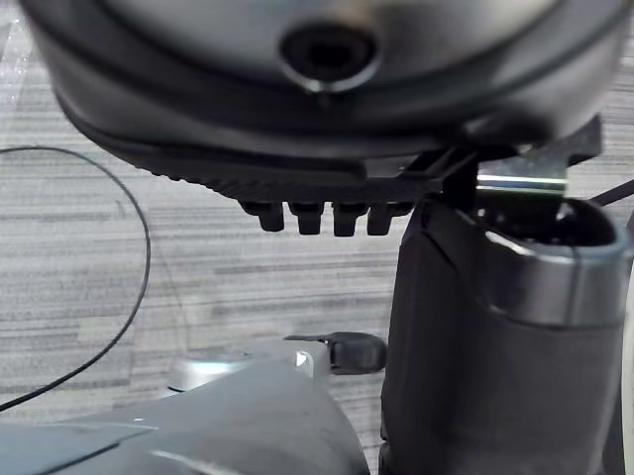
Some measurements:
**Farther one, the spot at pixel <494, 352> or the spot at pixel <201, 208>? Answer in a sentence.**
The more distant is the spot at pixel <201, 208>.

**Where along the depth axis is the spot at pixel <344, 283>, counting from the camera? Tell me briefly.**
Somewhere near 57.1 cm.

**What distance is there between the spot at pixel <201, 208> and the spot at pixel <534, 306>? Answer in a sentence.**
My estimate is 60.9 cm.

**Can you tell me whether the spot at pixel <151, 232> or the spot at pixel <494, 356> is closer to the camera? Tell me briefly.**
The spot at pixel <494, 356>, it seems.

